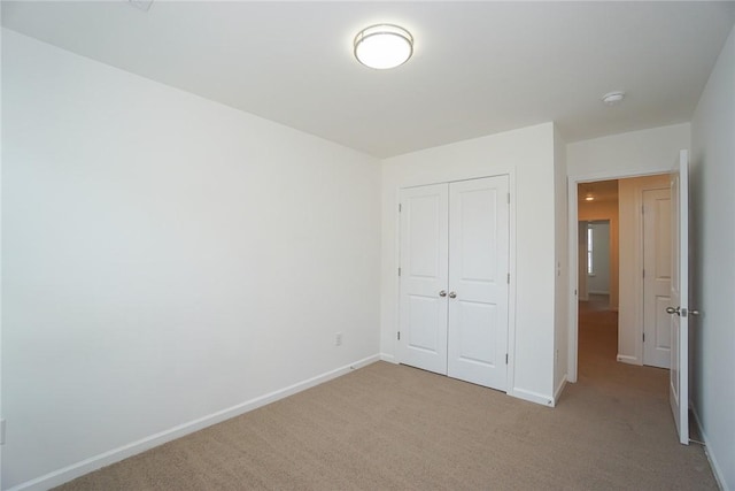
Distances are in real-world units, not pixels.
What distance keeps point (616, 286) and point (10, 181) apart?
927cm

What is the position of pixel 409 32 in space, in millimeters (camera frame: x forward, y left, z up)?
(1711, -217, 1099)

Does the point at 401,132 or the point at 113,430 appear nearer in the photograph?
the point at 113,430

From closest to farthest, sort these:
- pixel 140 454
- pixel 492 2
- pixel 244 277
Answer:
pixel 492 2, pixel 140 454, pixel 244 277

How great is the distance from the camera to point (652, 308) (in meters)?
3.87

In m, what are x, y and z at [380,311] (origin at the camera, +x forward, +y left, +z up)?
(4.13, -0.16, -0.82)

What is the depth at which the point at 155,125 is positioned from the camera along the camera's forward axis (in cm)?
226

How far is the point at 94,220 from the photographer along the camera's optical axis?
2.00 m

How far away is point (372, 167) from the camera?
402 cm

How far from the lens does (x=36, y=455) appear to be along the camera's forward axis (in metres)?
1.80

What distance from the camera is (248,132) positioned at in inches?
109

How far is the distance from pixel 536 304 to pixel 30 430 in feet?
11.8

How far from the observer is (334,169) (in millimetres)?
3533

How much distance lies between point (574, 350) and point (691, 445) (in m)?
1.22

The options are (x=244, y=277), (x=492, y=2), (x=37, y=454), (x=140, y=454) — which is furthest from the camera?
(x=244, y=277)

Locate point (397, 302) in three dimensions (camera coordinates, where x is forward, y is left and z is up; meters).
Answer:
(3.99, -0.37, -0.69)

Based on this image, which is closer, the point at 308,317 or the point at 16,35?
the point at 16,35

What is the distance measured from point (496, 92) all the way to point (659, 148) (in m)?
1.90

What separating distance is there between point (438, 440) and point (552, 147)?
2.57m

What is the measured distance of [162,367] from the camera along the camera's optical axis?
7.48ft

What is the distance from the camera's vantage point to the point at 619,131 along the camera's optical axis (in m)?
3.14

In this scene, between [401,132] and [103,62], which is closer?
[103,62]

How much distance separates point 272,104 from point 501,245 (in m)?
2.39
